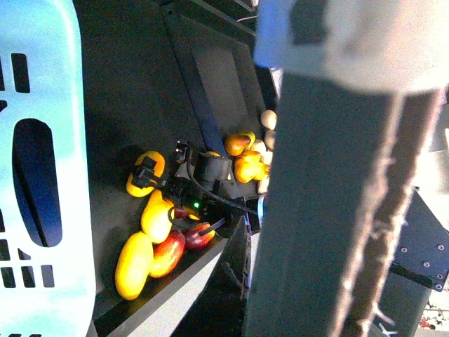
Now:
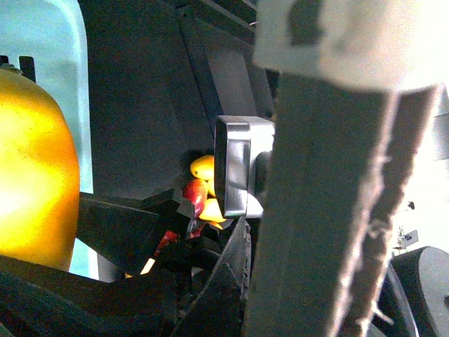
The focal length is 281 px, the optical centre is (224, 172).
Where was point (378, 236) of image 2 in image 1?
on the gripper
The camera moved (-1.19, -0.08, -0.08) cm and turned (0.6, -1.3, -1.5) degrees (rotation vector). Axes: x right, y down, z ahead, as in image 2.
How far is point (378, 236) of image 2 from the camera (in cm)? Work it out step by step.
Match in image 1: it moves with the camera, so can't triangulate
Estimated depth: about 7.3 cm
